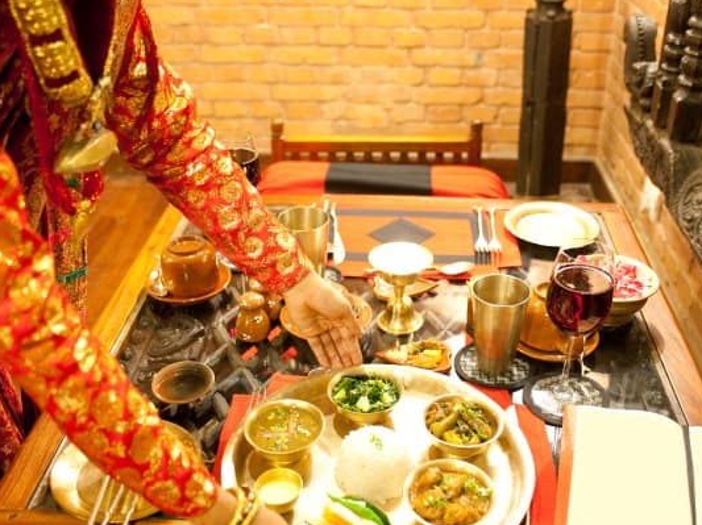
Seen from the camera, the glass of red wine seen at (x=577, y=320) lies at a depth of 1.27 metres.
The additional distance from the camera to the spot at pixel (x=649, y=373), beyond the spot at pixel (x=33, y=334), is 0.42 metres.
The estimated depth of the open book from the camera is 1.15 metres.
